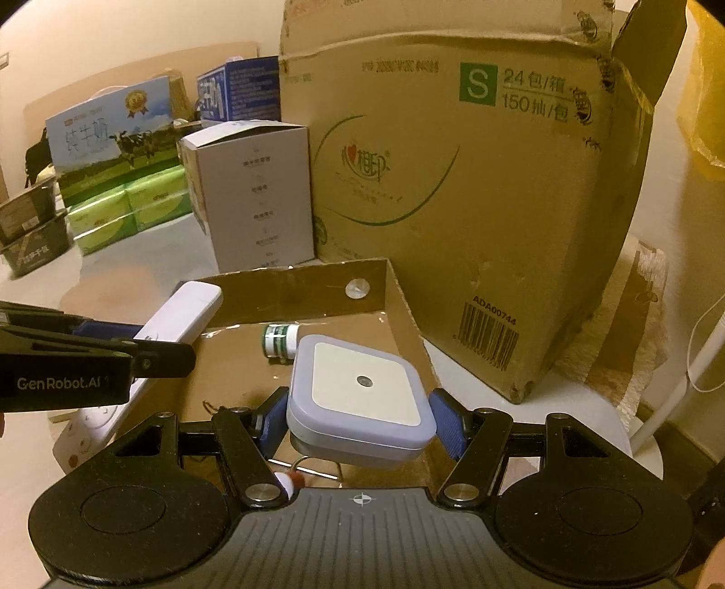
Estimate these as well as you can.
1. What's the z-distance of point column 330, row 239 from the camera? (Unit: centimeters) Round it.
approximately 41 cm
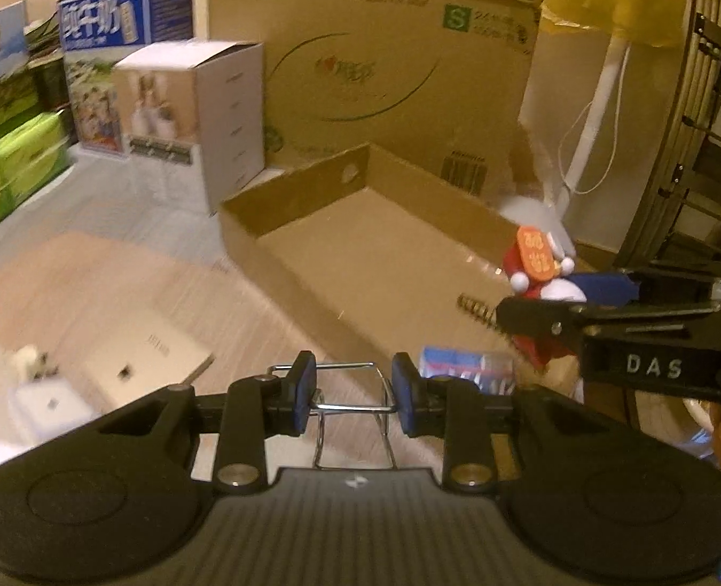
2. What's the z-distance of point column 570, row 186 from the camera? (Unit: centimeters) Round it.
approximately 86 cm
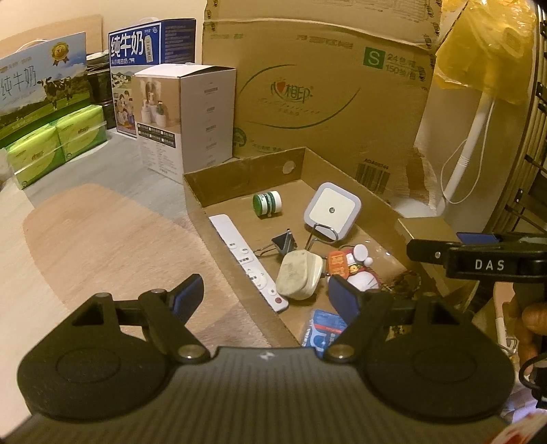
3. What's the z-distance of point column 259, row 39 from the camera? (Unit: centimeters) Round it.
approximately 34 cm
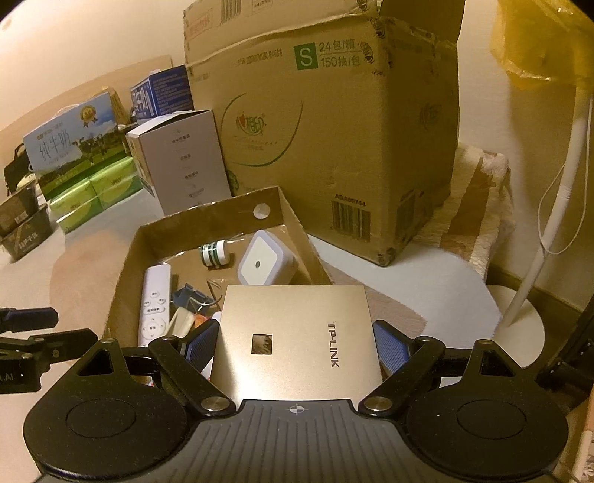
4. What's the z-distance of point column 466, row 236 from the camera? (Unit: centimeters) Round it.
approximately 34 cm
